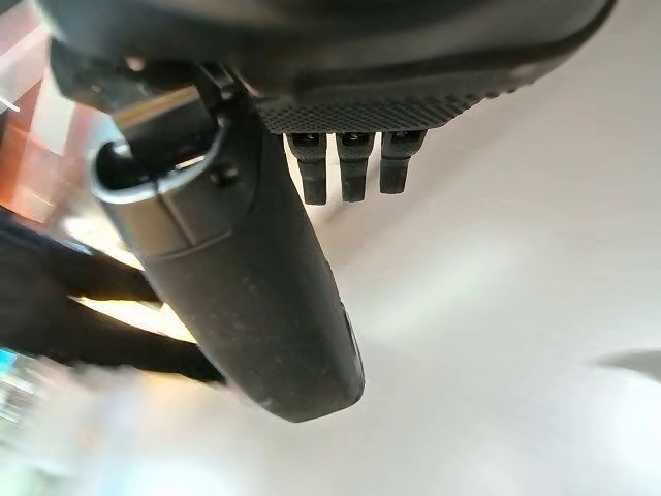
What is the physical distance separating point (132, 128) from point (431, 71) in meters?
0.047

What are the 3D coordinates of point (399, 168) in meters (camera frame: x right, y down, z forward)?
(0.038, -0.049, 0.170)

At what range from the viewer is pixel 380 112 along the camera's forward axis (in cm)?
6.7

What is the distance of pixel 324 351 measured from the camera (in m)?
0.084

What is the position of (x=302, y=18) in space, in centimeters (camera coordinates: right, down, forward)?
(-0.4, -3.2, 4.2)

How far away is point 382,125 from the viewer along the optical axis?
0.250ft

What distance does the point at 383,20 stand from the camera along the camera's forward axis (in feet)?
0.138

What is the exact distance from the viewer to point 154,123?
0.155ft

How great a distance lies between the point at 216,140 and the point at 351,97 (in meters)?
0.024

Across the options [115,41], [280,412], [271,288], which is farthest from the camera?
[280,412]

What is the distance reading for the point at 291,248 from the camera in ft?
0.210

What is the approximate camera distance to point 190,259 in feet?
0.183

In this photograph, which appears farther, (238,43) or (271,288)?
(271,288)

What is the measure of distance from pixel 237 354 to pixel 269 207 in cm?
3.8

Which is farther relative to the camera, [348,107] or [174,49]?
[348,107]

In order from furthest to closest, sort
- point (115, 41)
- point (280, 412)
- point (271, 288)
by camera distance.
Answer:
point (280, 412)
point (271, 288)
point (115, 41)

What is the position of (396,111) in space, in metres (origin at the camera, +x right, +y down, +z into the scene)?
(0.014, -0.031, 0.066)

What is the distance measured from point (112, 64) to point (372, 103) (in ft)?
0.140

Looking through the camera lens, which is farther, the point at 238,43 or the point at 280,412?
the point at 280,412

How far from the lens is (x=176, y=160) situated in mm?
50

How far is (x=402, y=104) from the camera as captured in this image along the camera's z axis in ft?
0.203

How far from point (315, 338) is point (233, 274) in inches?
1.19
